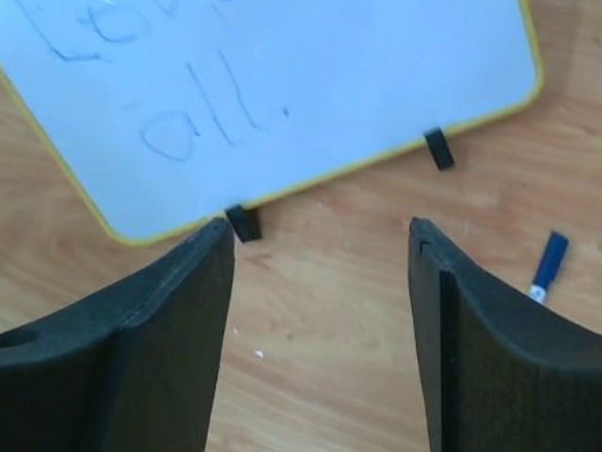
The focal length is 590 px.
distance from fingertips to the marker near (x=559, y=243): 293 mm
